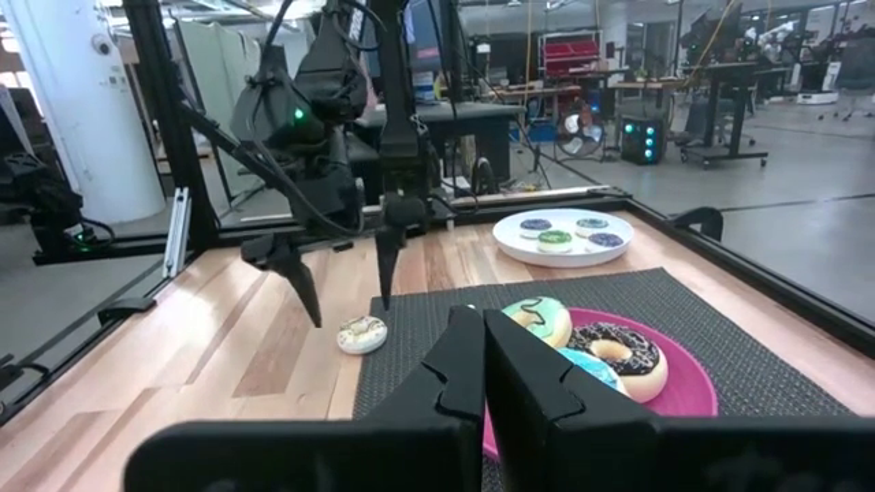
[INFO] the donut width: 0.050 m.
